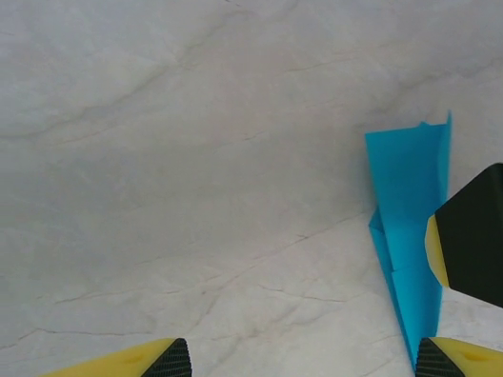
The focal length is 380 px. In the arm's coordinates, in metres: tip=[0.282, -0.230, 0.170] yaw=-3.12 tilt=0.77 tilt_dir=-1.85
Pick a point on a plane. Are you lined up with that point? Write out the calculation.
Plane: at (410, 216)
Spot straight below the gripper: (234, 336)
Error right in the picture ≈ 0.124 m
Error up in the picture ≈ 0.082 m
Picture right, in the arm's axes = (cos(yaw), sin(yaw)) = (cos(-3.12), sin(-3.12)) = (-1.000, -0.022)
Picture up, in the arm's axes = (-sin(yaw), cos(yaw)) = (0.022, -1.000)
Move = error right × picture right + error up × picture up = 0.124 × (-1.000, -0.022) + 0.082 × (0.022, -1.000) = (-0.122, -0.085) m
New position = tip + move = (0.282, -0.230) + (-0.122, -0.085) = (0.160, -0.315) m
Length of the move = √((-0.122)² + (-0.085)²) = 0.149 m
Lined up (within 0.02 m)? 0.149 ≥ 0.02, so no
